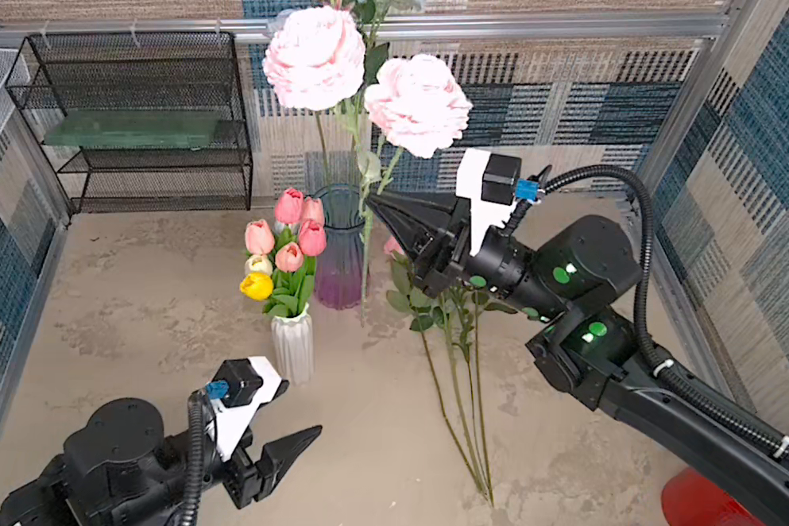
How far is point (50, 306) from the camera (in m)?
1.079
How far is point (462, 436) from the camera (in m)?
0.920
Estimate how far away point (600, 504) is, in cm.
85.5
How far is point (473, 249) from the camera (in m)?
0.531
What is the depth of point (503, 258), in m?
0.546
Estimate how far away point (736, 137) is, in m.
0.980
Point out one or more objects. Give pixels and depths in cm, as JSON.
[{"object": "green tray on shelf", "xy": [103, 128], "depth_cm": 99.4}, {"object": "black wire mesh shelf", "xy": [129, 121], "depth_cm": 110.3}, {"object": "tulip bunch pink yellow", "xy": [281, 257], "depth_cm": 73.3}]
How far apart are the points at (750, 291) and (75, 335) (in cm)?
111.7
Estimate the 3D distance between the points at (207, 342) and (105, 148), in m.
0.435
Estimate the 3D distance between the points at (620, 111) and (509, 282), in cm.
74.2
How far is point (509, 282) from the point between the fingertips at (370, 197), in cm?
15.1
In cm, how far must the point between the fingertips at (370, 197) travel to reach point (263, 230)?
20.6
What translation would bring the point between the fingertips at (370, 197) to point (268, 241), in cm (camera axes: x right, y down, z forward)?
-11.4, 3.6, 17.4
